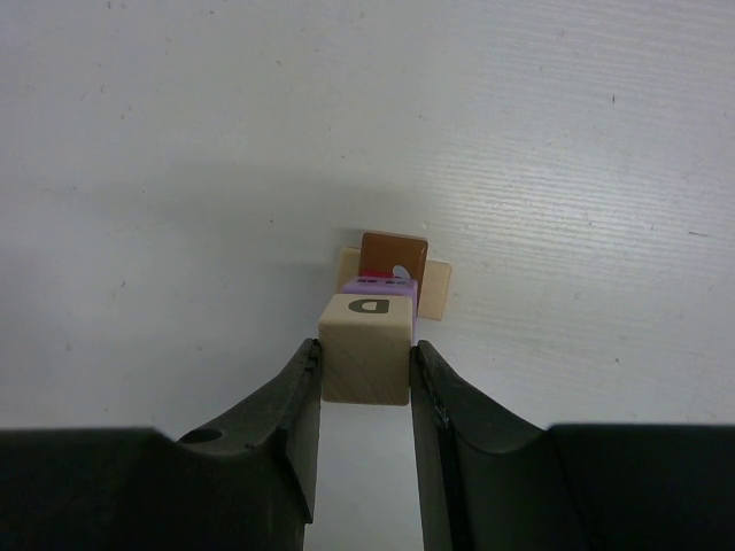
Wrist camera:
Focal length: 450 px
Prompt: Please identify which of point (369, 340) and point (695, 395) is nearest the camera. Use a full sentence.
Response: Checking point (369, 340) against point (695, 395), the one with less depth is point (369, 340).

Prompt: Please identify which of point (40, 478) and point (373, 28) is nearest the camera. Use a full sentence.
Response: Checking point (40, 478) against point (373, 28), the one with less depth is point (40, 478).

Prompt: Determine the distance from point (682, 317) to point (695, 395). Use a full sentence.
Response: Point (682, 317) and point (695, 395) sit about 4.3 cm from each other.

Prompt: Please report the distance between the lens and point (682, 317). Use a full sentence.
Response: The depth of point (682, 317) is 23.3 cm.

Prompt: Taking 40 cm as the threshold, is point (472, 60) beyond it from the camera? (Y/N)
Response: N.

